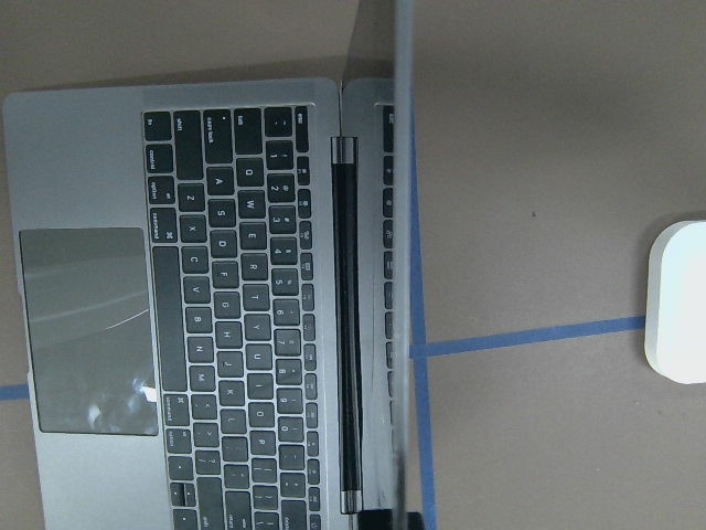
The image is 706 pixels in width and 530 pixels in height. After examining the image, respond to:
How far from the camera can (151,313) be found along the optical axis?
0.34 metres

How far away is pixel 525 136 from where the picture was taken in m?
0.35

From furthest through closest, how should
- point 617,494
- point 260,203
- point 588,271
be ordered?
point 617,494, point 588,271, point 260,203

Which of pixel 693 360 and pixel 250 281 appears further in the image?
pixel 693 360

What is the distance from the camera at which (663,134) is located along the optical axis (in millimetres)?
363

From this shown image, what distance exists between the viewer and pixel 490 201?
35.8cm

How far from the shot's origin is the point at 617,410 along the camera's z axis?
38.8 centimetres

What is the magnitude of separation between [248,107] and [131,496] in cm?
27.5

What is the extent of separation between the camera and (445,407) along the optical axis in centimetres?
37.2

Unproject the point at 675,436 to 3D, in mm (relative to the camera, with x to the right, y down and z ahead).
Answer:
(250, 131, 395)

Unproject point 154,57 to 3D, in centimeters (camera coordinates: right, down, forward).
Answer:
(-12.7, -13.4, 32.7)

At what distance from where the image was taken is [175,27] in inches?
12.85

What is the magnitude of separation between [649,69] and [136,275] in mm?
378

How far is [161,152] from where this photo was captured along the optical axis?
1.073ft

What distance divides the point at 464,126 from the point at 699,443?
308 mm

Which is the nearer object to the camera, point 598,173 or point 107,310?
point 107,310

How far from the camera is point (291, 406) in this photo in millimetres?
338

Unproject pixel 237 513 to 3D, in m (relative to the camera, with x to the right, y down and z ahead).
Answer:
(-0.079, 0.168, 0.349)

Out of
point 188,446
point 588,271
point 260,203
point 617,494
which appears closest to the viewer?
point 260,203

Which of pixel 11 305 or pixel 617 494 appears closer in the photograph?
pixel 11 305

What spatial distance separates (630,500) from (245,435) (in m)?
0.30

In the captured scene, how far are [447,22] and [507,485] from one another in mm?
335

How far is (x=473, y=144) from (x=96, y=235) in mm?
260
